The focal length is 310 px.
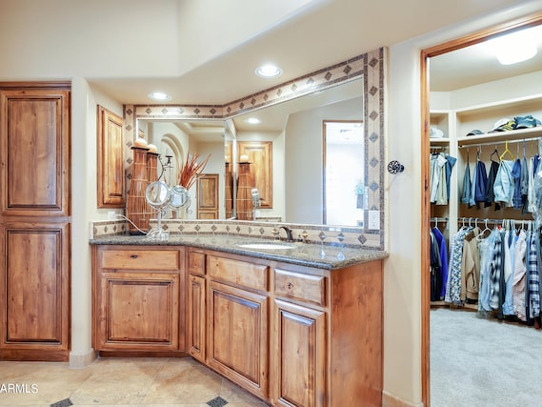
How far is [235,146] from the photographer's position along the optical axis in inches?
109

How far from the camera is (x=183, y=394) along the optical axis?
1.92 metres

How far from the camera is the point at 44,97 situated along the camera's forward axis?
2.33m

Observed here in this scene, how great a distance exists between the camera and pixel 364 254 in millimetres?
1681

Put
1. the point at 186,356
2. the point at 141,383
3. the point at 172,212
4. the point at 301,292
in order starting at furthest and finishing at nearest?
the point at 172,212
the point at 186,356
the point at 141,383
the point at 301,292

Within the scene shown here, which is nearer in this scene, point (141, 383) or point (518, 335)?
point (141, 383)

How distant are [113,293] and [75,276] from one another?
30 cm

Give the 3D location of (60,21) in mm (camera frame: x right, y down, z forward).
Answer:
(-1543, -1334, 2267)

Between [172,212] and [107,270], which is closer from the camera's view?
[107,270]

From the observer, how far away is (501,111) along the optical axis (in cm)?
330

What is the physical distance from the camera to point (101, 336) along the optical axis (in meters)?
2.34

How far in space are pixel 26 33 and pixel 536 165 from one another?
4.42m

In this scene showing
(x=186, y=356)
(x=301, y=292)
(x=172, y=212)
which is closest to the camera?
(x=301, y=292)

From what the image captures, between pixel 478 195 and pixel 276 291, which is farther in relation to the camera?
pixel 478 195

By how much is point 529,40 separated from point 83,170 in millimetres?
3573

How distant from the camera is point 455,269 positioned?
3.26 m

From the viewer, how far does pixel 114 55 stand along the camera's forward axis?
7.41 feet

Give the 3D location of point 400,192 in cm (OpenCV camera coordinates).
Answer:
(73, -6, 172)

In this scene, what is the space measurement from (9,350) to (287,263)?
2.32 metres

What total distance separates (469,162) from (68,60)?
156 inches

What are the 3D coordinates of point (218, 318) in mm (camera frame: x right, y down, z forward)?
(-339, 748, 1993)

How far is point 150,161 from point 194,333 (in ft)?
4.99

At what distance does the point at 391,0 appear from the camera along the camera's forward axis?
136 centimetres
